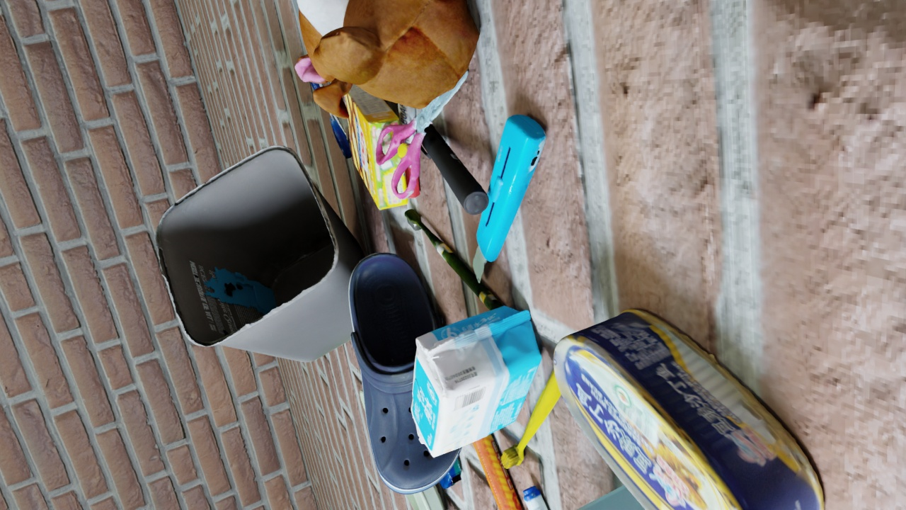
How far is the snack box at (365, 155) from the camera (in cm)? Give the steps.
Opposite edges: (359, 87), (379, 210)
Actual size across the view ≈ 12.5 cm
Size in the image = √((379 - 359)² + (210 - 87)²) = 125 px
Focal length ≈ 650 px
Depth = focal length × actual size / size in the image = 650 × 12.5 / 125 = 65.0 cm
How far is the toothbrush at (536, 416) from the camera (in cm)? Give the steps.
Opposite edges: (557, 382), (504, 468)
Actual size across the view ≈ 8.3 cm
Size in the image = √((557 - 504)² + (468 - 382)²) = 101 px
Depth = focal length × actual size / size in the image = 650 × 8.3 / 101 = 53.4 cm
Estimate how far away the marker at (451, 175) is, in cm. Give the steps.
Opposite edges: (425, 130), (483, 210)
Actual size across the view ≈ 7.9 cm
Size in the image = √((483 - 425)² + (210 - 130)²) = 99 px
Depth = focal length × actual size / size in the image = 650 × 7.9 / 99 = 51.9 cm
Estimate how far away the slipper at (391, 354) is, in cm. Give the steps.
Opposite edges: (380, 253), (421, 491)
Actual size across the view ≈ 24.8 cm
Size in the image = √((421 - 380)² + (491 - 253)²) = 242 px
Depth = focal length × actual size / size in the image = 650 × 24.8 / 242 = 66.6 cm
